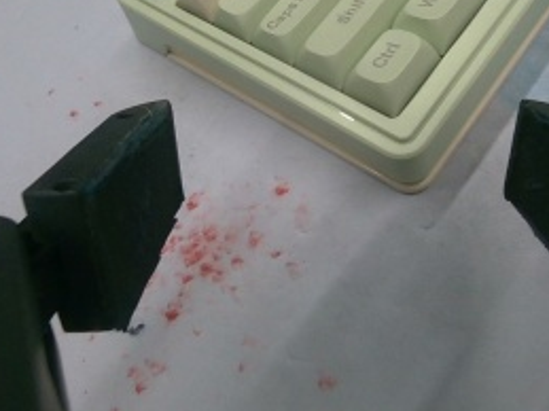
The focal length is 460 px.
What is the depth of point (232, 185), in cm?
15.5
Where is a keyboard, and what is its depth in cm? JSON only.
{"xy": [355, 13], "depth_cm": 13.3}
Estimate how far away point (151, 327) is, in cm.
13.9
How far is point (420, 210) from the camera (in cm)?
13.1
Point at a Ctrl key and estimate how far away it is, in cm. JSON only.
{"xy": [393, 68], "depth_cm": 12.1}
